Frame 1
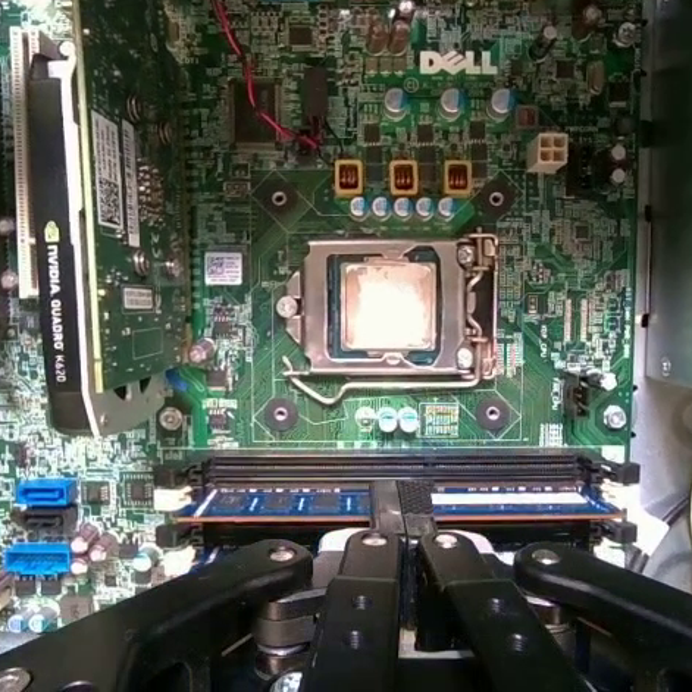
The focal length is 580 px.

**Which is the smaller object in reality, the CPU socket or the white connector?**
white connector

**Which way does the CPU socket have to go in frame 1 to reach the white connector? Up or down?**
up

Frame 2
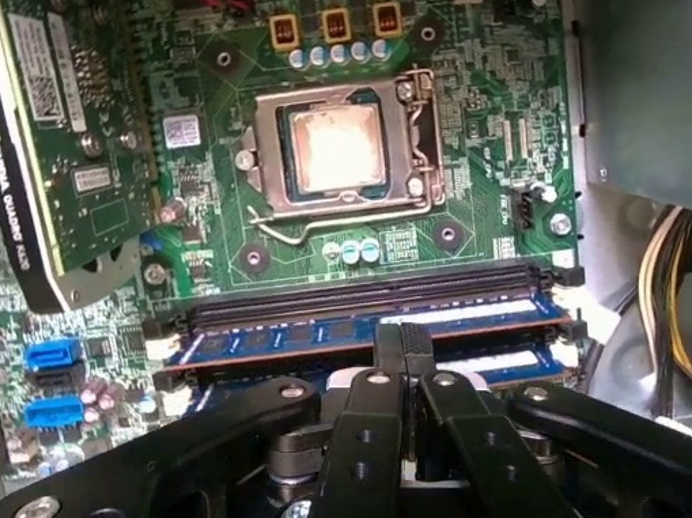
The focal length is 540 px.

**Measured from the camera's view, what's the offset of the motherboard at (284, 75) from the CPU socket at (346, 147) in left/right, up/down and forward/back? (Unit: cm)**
left by 2.3 / up by 2.7 / forward by 0.1

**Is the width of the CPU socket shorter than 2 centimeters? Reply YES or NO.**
NO

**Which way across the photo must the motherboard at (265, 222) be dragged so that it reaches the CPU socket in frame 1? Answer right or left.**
right

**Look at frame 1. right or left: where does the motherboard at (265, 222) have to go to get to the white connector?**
right

